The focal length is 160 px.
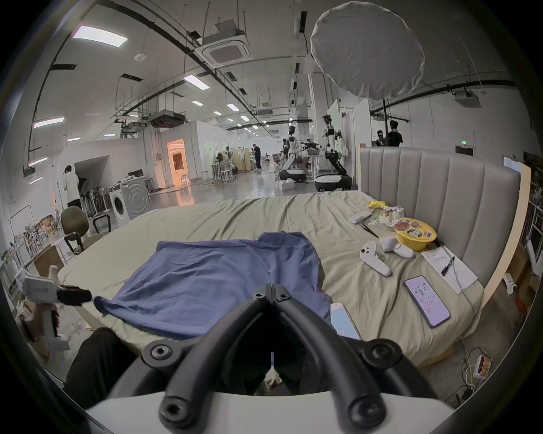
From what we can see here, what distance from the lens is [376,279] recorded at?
356mm

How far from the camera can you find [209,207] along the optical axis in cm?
111.0

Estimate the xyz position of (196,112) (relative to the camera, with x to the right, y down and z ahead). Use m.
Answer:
(-3.711, -5.208, 6.281)

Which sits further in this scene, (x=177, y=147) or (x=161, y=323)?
(x=177, y=147)

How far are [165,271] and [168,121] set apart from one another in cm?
787.3

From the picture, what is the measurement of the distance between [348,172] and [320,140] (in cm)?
234.6

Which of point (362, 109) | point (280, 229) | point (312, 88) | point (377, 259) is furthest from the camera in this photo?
point (312, 88)

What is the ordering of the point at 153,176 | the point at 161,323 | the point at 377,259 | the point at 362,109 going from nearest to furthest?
the point at 161,323 < the point at 377,259 < the point at 362,109 < the point at 153,176

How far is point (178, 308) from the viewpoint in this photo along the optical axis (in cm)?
31.6

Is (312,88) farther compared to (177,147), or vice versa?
(177,147)

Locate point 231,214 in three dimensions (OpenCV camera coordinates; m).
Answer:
(-0.235, -0.015, 0.920)

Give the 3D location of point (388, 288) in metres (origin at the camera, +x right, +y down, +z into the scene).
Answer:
(0.300, 0.182, 0.314)

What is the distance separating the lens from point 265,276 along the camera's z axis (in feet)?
1.404

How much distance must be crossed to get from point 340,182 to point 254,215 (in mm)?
2350

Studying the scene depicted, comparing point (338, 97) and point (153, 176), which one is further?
point (153, 176)

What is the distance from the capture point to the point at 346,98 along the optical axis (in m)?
4.991

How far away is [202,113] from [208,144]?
5.715 feet

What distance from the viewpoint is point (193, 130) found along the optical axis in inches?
243.62

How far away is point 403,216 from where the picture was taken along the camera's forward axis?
575 mm

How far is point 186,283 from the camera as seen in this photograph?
1.329 ft

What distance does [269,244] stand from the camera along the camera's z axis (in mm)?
551

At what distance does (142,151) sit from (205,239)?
335.00 inches

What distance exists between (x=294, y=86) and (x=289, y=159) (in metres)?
4.870
